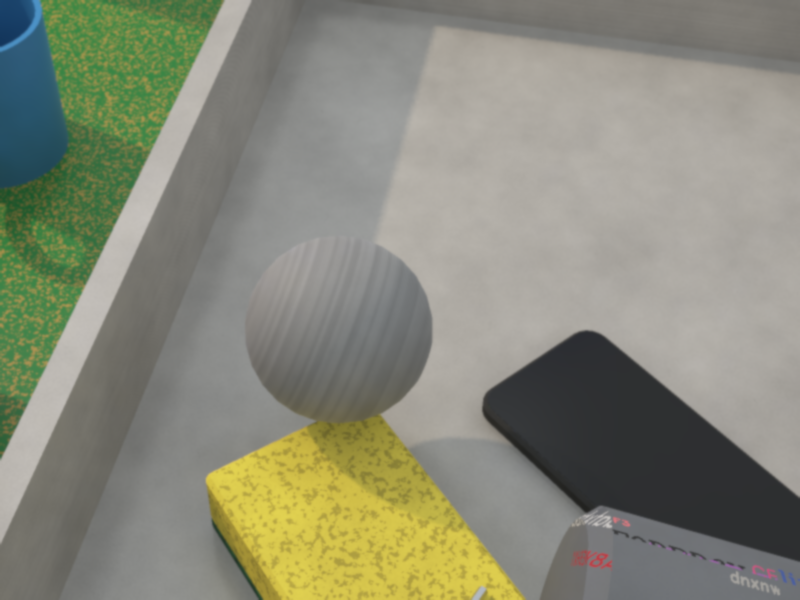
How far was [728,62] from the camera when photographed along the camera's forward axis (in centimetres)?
72.7

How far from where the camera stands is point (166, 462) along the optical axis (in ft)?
1.731

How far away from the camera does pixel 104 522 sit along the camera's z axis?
0.507m

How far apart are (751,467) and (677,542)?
13.6cm

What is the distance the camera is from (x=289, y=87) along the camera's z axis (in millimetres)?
699

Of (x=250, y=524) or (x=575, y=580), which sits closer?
(x=575, y=580)

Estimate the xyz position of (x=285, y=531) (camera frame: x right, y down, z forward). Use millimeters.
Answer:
(-42, 86, 468)

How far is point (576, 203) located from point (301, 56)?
18.7cm

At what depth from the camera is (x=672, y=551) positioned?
39.6 centimetres

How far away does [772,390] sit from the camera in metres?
0.564

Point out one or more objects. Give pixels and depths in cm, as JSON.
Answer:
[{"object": "ball", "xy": [338, 329], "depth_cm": 45.4}]

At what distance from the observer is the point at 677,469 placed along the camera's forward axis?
1.717 feet

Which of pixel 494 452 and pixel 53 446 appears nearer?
pixel 53 446

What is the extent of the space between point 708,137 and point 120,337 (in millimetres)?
344

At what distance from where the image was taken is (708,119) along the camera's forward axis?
69.1 centimetres

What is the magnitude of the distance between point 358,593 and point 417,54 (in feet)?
1.203

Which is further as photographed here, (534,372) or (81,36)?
(81,36)

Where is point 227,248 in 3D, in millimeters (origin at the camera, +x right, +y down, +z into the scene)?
(-84, -25, 613)
